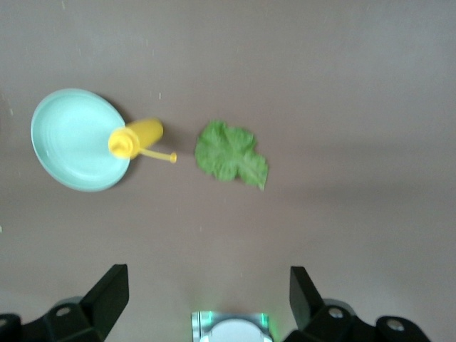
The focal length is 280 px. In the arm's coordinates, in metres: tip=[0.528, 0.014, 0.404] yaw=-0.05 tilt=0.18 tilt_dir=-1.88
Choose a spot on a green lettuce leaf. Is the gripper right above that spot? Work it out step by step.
Green lettuce leaf: at (229, 151)
Where the gripper would land: (231, 145)
Offset right in the picture ≈ -0.002 m
Offset up in the picture ≈ -0.012 m
Picture right, in the arm's axes = (cos(yaw), sin(yaw)) = (cos(-0.05), sin(-0.05)) = (0.999, -0.050)
Picture up, in the arm's axes = (-sin(yaw), cos(yaw)) = (0.050, 0.999)
Move = offset right · picture right + offset up · picture up = -0.002 · (0.999, -0.050) + (-0.012) · (0.050, 0.999) = (-0.003, -0.012) m
Target = tip + move = (0.528, 0.014) + (-0.003, -0.012) = (0.525, 0.002) m
Distance to move = √((-0.003)² + (-0.012)²) = 0.012 m
Lined up (within 0.02 m)? 0.012 < 0.02, so yes
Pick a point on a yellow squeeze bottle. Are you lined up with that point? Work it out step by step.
Yellow squeeze bottle: at (136, 137)
Where the gripper would land: (231, 145)
Offset right in the picture ≈ -0.139 m
Offset up in the picture ≈ 0.037 m
Picture right, in the arm's axes = (cos(yaw), sin(yaw)) = (cos(-0.05), sin(-0.05)) = (0.999, -0.050)
Picture up, in the arm's axes = (-sin(yaw), cos(yaw)) = (0.050, 0.999)
Move = offset right · picture right + offset up · picture up = -0.139 · (0.999, -0.050) + 0.037 · (0.050, 0.999) = (-0.137, 0.044) m
Target = tip + move = (0.528, 0.014) + (-0.137, 0.044) = (0.391, 0.058) m
Distance to move = √((-0.137)² + 0.044²) = 0.144 m
Lined up (within 0.02 m)? 0.144 ≥ 0.02, so no
